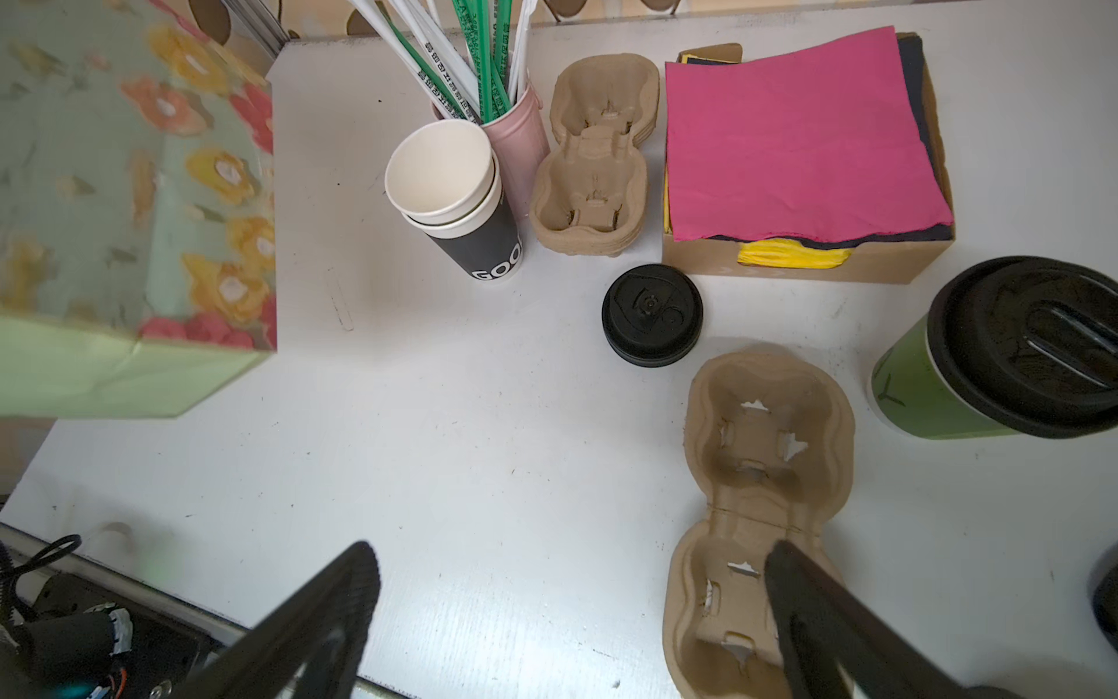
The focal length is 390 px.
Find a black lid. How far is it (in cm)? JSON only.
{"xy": [654, 302], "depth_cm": 33.5}
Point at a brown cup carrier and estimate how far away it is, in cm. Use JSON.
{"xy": [591, 178], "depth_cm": 38.2}
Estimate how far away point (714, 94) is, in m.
0.36
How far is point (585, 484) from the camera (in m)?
0.32
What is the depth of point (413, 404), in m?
0.38
